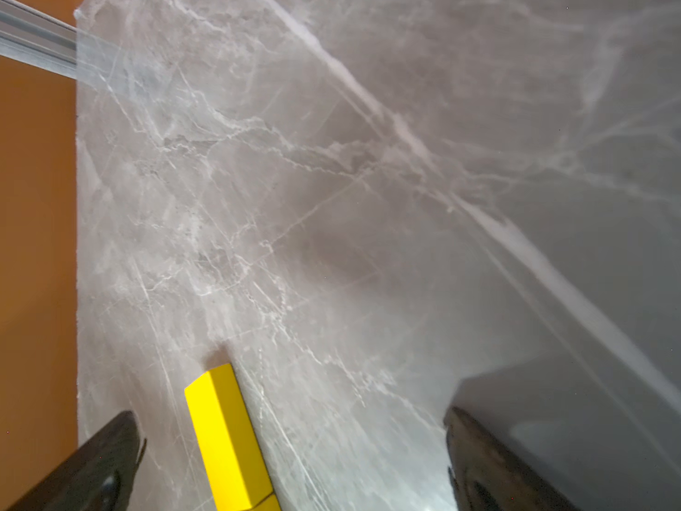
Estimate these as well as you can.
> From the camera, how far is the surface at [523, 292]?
Approximately 3.8 inches.
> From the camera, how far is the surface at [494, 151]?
Approximately 4.0 inches.
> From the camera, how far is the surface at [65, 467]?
Approximately 2.5 inches.
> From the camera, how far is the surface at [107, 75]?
Approximately 10.3 inches.
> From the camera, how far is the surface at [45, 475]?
Approximately 12.6 inches.
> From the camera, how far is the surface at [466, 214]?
Approximately 4.1 inches.
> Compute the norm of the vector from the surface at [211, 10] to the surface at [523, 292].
Approximately 8.2 inches.
